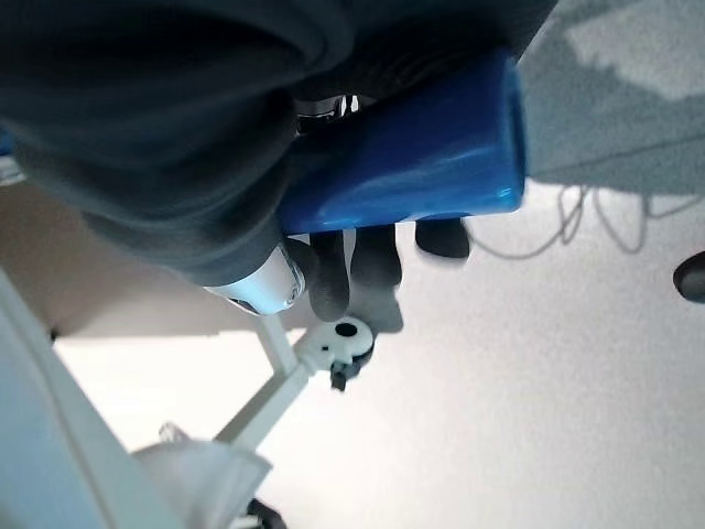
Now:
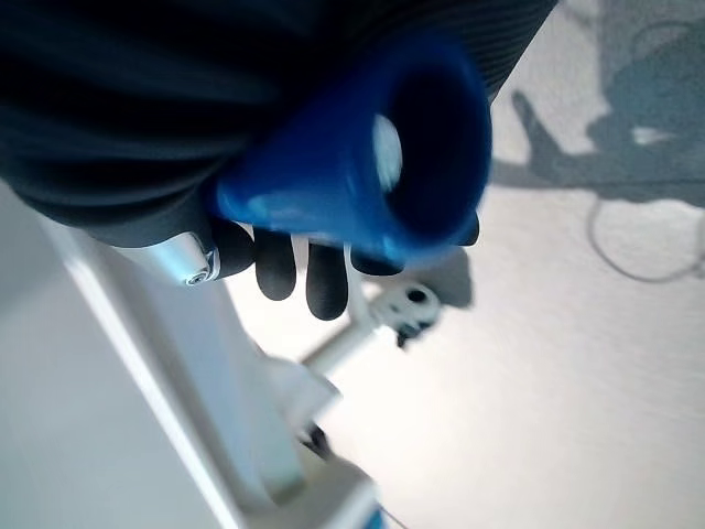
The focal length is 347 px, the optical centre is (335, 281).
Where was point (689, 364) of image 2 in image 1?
[590, 323]
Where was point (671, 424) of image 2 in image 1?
[592, 385]
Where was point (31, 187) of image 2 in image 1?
on the gripper
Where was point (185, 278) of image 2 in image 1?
on the gripper
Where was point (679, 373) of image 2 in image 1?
[584, 333]
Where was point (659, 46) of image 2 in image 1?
hidden
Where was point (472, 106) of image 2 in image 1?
on the gripper
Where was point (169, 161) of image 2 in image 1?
on the gripper
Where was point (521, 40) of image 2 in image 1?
on the gripper
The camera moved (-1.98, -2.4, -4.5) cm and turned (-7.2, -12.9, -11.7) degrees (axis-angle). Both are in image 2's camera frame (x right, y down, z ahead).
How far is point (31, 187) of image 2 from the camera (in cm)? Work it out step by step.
Same point in image 1: it moves with the camera, so can't triangulate
Depth by eye ≈ 5.4 cm
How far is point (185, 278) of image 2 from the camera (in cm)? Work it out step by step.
Same point in image 1: it moves with the camera, so can't triangulate
Depth by eye ≈ 9.6 cm
